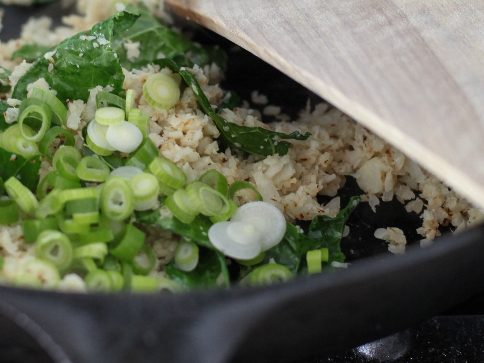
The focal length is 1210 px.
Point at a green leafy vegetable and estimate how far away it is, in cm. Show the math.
Position in the image: (244, 133)
Opposite edges: (178, 69), (285, 153)
Size in pixels = sqrt((285 - 178)^2 + (153 - 69)^2) = 136 px
Actual size ≈ 4.1 cm
Depth = focal length * actual size / size in pixels = 1210 * 4.1 / 136 = 36.5 cm
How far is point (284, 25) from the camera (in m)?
0.370
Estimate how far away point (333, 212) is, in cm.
36.3
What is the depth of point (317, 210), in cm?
36.1
